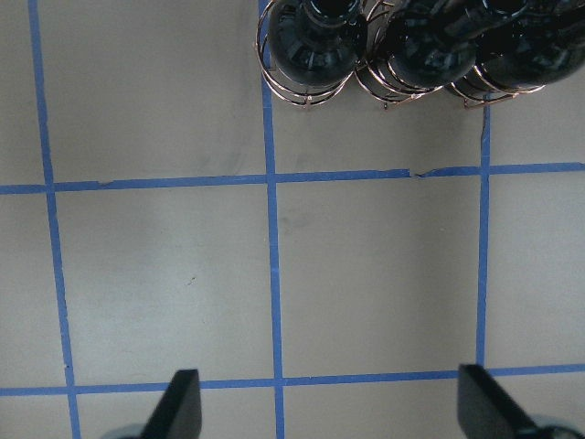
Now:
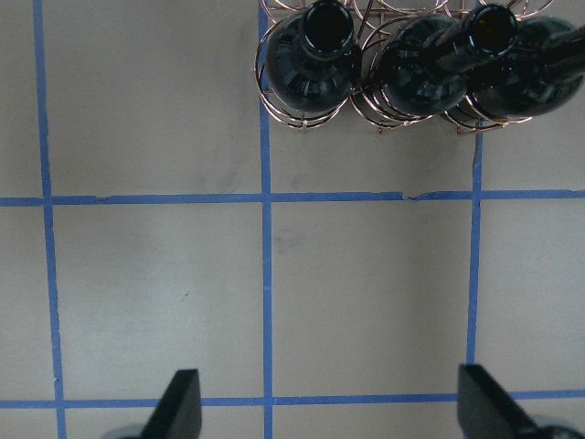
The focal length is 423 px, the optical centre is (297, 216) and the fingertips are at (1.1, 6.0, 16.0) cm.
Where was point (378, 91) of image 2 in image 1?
[384, 64]
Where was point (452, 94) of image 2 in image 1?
[460, 63]
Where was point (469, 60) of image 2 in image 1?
[481, 24]
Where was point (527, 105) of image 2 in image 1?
[540, 73]
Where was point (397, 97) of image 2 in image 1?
[404, 68]
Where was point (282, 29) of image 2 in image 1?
[285, 1]
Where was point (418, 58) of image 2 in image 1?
[426, 26]
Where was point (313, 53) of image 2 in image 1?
[319, 20]
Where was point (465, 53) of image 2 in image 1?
[478, 15]
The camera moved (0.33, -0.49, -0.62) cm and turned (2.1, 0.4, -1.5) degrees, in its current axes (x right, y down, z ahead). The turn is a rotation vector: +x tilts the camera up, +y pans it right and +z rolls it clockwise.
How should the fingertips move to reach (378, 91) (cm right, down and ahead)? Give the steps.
Match in image 1: (384, 64)
Lens distortion: small
Without the rotation = (384, 64) rotated by (-2.1, -0.4, 1.5) degrees = (384, 84)
Shift in y = 84 − 91 = -7 px, too small to triangulate
Estimated depth ≈ 34.5 cm
Right of the camera = (x − centre x) × depth ÷ focal length = (378 − 297) × 34.5 ÷ 423 = 6.6 cm
Down from the camera = (y − centre y) × depth ÷ focal length = (91 − 216) × 34.5 ÷ 423 = -10.2 cm
Offset = (right, down, depth) − fingertips = (6.6, -10.2, 34.5) − (1.1, 6.0, 16.0) = (5.5, -16.2, 18.5) cm
Between the fingers? no
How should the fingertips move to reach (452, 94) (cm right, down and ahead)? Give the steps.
Match in image 1: (460, 63)
Lens distortion: small
Without the rotation = (460, 63) rotated by (-2.1, -0.4, 1.5) degrees = (458, 85)
Shift in y = 85 − 94 = -9 px, too small to triangulate
Estimated depth ≈ 30.3 cm
Right of the camera = (x − centre x) × depth ÷ focal length = (452 − 297) × 30.3 ÷ 423 = 11.1 cm
Down from the camera = (y − centre y) × depth ÷ focal length = (94 − 216) × 30.3 ÷ 423 = -8.7 cm
Offset = (right, down, depth) − fingertips = (11.1, -8.7, 30.3) − (1.1, 6.0, 16.0) = (10.0, -14.7, 14.3) cm
Between the fingers? no
